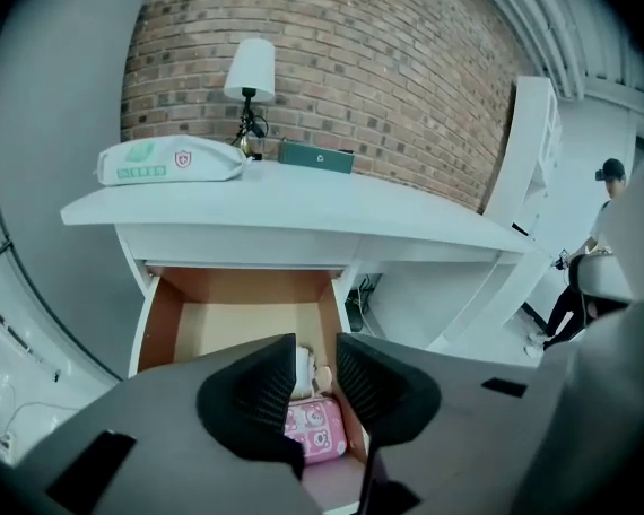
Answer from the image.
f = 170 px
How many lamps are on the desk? There is one lamp on the desk.
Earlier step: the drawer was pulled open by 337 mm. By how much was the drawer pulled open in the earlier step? It was pulled open by 337 mm.
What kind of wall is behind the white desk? A brick wall.
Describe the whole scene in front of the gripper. A black-fingered gripper reaches toward an open wooden-sided drawer in a white desk, with a pink patterned item inside it. A lamp, a soft white package and a green box sit on the desktop against the wall. A person in a dark cap is off to the right.
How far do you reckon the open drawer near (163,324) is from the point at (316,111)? 32.0 in
